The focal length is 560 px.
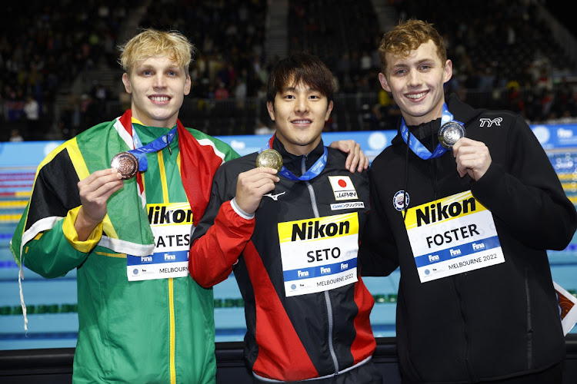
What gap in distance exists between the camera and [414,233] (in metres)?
2.26

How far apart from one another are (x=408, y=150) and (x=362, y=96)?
11337mm

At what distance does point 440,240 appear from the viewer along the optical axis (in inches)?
87.3

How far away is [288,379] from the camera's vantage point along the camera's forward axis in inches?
83.7

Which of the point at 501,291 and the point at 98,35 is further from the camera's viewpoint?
the point at 98,35

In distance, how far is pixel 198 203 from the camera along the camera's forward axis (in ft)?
7.52

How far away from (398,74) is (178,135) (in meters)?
0.99

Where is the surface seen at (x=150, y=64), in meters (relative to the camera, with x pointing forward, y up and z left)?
(2.33, 0.53, 0.58)

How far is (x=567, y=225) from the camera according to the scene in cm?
207

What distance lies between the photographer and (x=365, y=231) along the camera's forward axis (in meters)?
2.45

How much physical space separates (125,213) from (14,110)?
1371cm

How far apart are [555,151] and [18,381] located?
9203 mm

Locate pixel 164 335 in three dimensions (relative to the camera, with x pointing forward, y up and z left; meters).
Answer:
(2.21, -0.57, 0.49)

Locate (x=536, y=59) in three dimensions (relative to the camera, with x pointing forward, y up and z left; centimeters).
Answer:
(1694, 403, -753)

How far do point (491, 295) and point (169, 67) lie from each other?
1586 mm

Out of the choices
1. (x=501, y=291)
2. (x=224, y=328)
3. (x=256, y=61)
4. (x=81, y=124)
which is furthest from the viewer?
(x=256, y=61)

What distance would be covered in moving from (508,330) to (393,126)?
10487mm

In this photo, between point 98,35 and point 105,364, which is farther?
point 98,35

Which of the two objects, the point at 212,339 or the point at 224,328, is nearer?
the point at 212,339

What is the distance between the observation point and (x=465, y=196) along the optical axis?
2215mm

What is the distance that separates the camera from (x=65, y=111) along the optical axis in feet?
46.0

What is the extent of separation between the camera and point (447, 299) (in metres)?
2.17

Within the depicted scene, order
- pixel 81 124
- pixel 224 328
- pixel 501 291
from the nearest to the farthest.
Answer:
pixel 501 291, pixel 224 328, pixel 81 124
